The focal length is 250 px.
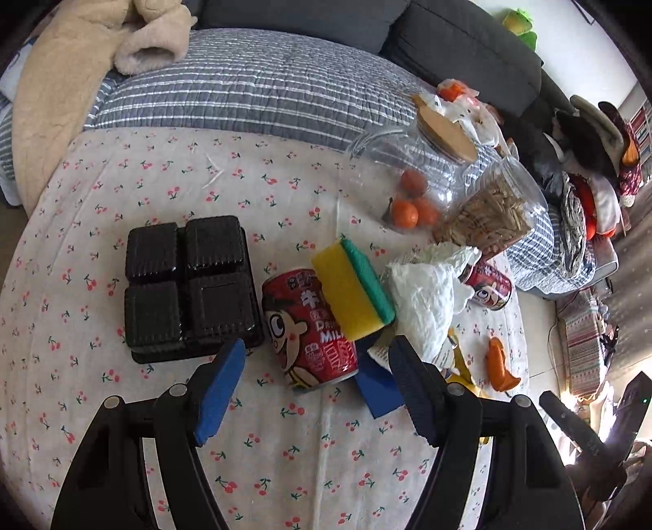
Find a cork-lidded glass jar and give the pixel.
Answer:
[408, 171]

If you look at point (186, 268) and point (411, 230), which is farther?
point (411, 230)

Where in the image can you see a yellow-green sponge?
(351, 290)

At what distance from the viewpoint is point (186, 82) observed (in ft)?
0.784

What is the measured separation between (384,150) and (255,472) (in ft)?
1.040

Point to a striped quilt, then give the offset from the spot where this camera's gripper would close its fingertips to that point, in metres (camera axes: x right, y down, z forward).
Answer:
(245, 90), offset (-0.101, -0.289, 0.136)

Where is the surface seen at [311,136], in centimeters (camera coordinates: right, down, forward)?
(-1.0, -18.9, 30.7)

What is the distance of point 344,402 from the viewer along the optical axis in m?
0.191

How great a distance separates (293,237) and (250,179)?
86 mm

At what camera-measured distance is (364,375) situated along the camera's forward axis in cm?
18.4

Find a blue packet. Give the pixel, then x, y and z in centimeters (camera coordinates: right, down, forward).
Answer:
[377,387], at (4.6, 8.9, 18.0)

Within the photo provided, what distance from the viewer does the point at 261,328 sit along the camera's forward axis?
0.633 feet

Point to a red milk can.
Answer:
(310, 326)

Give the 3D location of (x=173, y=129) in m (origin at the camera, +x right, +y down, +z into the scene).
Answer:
(-0.197, -0.197, 0.256)

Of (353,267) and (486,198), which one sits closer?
(353,267)

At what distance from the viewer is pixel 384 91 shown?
0.336m

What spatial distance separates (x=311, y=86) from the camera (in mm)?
291

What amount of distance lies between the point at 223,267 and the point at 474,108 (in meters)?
0.707

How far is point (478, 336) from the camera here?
269mm

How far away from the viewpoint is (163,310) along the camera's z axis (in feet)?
0.494

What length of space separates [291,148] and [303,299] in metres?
0.214

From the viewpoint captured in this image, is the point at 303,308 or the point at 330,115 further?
the point at 330,115

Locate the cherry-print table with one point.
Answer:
(88, 367)
